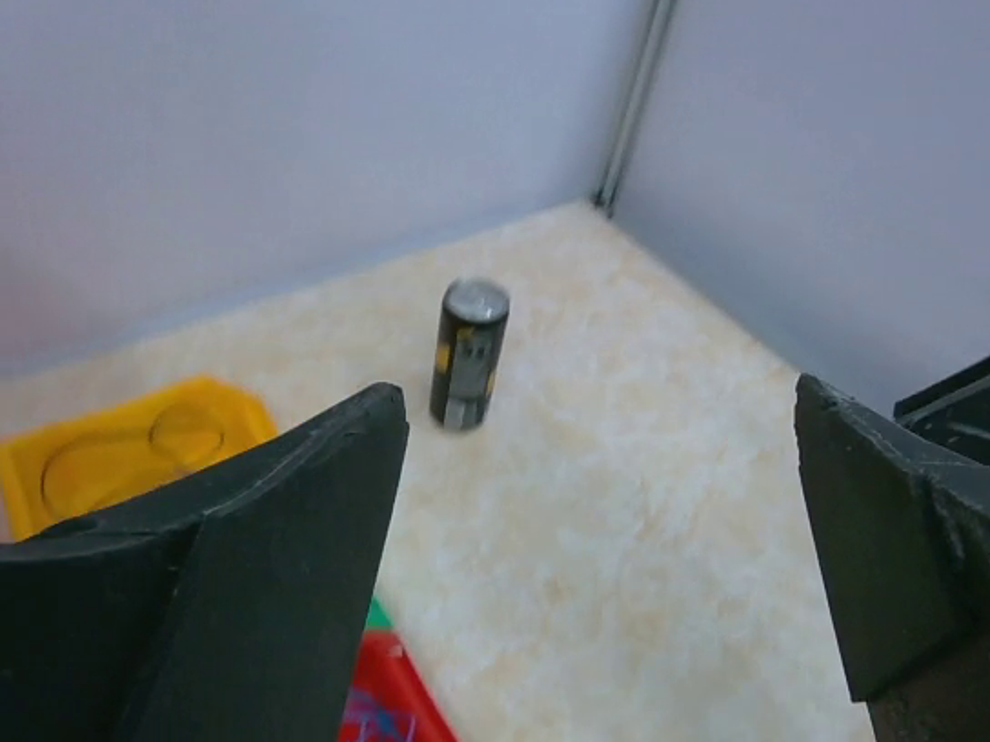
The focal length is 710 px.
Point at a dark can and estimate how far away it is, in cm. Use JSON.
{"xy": [475, 306], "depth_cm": 59.7}
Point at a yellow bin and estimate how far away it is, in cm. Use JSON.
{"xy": [102, 459], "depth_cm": 52.8}
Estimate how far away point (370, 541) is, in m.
0.126
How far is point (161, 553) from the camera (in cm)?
6.8
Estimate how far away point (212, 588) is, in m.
0.076
